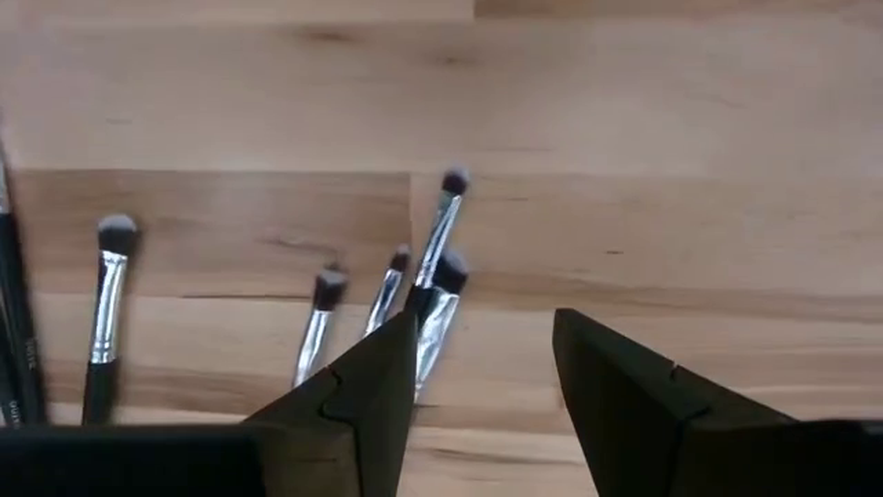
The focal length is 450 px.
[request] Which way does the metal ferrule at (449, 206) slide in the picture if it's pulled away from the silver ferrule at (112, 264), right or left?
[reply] Right.
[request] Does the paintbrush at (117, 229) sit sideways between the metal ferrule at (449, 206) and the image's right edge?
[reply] No.
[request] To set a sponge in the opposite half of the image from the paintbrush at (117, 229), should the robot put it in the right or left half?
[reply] Right.
